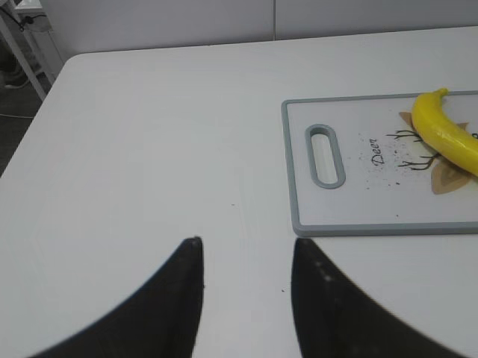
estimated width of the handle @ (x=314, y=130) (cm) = 4.0
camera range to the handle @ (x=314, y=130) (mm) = 498
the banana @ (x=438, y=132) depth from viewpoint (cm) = 43.7
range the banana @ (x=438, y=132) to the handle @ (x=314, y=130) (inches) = 5.8
